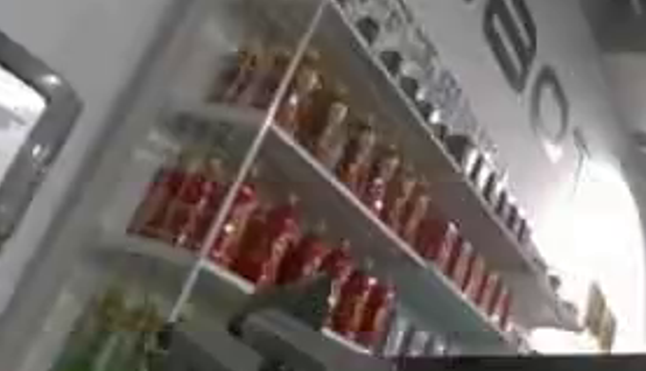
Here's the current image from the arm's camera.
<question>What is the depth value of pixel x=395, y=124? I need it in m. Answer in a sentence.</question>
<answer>Looking through the camera, pixel x=395, y=124 is about 2.188 m away.</answer>
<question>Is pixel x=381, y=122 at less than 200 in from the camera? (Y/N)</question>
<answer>Y</answer>
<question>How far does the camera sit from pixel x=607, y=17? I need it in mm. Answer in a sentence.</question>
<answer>The estimated depth of pixel x=607, y=17 from the camera is 4736 mm.</answer>
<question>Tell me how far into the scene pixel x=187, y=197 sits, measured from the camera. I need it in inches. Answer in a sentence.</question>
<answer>From the viewpoint of this photo, pixel x=187, y=197 is 68.4 in away.</answer>
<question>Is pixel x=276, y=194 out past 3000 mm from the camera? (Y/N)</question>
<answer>N</answer>
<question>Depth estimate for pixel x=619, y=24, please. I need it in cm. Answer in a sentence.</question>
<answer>In camera coordinates, pixel x=619, y=24 has a depth of 469.5 cm.</answer>
